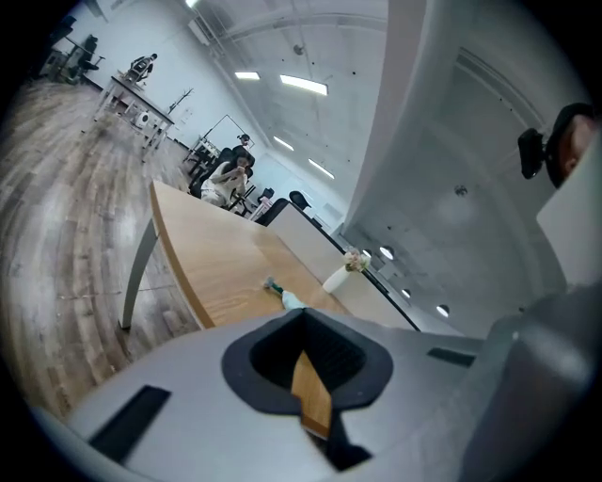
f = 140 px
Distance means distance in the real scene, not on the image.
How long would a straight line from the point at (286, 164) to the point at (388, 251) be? 5030mm
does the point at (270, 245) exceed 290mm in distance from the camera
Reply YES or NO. YES
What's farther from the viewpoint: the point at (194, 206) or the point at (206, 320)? the point at (194, 206)
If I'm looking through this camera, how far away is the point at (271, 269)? 473mm
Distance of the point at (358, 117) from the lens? 2454mm
